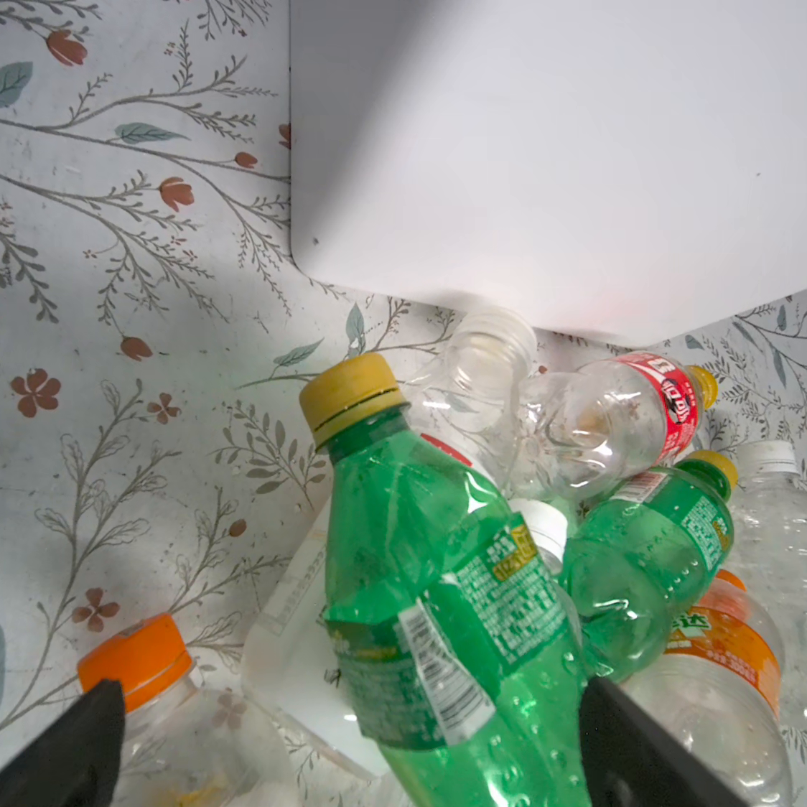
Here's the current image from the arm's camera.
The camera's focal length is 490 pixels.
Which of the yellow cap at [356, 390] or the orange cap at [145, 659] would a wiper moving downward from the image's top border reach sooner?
the yellow cap
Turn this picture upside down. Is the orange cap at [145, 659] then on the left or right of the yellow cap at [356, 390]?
right
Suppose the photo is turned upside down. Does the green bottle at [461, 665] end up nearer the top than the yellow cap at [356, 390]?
yes
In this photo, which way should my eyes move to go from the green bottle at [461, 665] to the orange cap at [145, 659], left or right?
left
